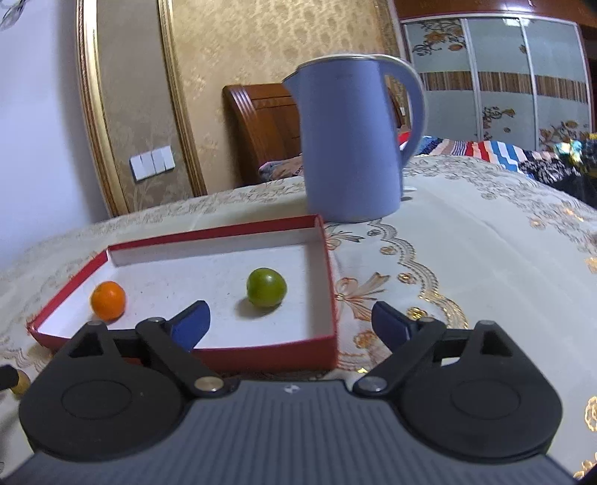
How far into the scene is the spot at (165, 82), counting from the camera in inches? 35.2 inches
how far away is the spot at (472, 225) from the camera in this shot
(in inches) 11.8 inches
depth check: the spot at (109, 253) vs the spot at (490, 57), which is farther The spot at (490, 57)
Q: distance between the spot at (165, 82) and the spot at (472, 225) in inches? 43.6 inches
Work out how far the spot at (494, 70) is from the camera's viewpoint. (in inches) 81.0 inches
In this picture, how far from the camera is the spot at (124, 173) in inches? 33.8 inches
